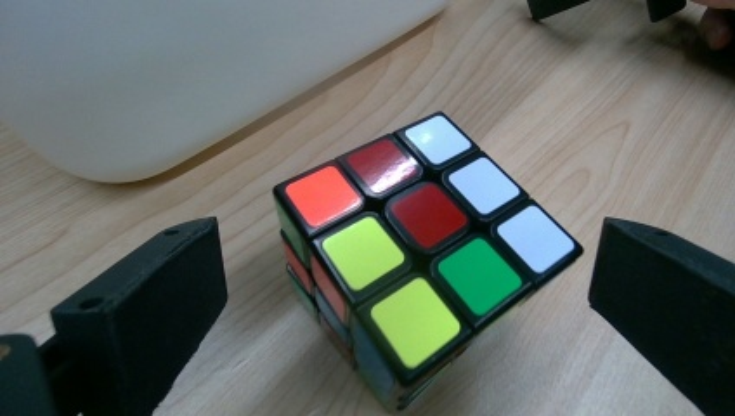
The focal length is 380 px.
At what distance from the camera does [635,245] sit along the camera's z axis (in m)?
0.08

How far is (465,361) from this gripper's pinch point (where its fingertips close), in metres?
0.05

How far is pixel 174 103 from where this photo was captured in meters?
0.13

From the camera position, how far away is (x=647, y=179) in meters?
0.18

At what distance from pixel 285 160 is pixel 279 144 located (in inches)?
0.39

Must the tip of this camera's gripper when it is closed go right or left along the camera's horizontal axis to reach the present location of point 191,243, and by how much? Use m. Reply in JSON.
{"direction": "left", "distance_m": 0.046}

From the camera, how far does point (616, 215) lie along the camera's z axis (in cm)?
16.7

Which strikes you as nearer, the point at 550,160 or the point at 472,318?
the point at 472,318

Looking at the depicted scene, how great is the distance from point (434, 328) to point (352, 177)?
0.04 m

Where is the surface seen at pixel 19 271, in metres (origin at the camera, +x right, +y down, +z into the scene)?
(-0.124, 0.023, 0.134)

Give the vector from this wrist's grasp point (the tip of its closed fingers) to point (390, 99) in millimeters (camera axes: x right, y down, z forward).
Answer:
(2, -64, 86)

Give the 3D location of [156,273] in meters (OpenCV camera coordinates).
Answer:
(-0.037, 0.012, 0.066)

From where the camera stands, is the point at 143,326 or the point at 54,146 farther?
the point at 54,146

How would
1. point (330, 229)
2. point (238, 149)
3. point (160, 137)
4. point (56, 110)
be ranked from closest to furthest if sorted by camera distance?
point (330, 229), point (56, 110), point (160, 137), point (238, 149)

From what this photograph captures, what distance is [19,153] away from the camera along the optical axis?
0.16m

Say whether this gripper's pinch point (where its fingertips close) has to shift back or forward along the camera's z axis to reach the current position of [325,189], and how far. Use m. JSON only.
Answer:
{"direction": "back", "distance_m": 0.019}

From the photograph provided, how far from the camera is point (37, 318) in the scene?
0.12 meters

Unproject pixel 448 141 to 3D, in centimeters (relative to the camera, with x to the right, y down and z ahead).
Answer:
(2.3, -1.9, 10.6)

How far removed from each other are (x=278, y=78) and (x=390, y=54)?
86mm

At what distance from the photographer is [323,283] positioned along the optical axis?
91 millimetres

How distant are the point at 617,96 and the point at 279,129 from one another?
0.19 m

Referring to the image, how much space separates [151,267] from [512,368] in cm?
11.6

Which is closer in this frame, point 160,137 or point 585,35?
point 160,137

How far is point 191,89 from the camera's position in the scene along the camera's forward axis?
132 millimetres

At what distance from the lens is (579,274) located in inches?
5.85

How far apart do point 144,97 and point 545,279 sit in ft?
0.43

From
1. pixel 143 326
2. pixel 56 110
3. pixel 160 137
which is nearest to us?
pixel 143 326
